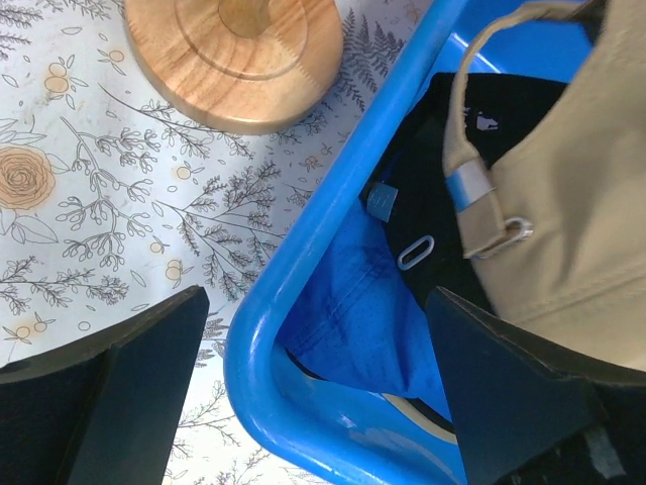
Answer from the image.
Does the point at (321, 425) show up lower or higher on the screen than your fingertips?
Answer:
lower
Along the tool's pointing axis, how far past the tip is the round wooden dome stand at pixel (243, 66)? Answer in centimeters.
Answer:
approximately 18.4 cm
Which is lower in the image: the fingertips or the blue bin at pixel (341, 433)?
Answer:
the blue bin at pixel (341, 433)
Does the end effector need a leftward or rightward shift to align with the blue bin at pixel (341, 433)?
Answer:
right
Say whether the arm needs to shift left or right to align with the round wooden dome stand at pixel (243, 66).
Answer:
left
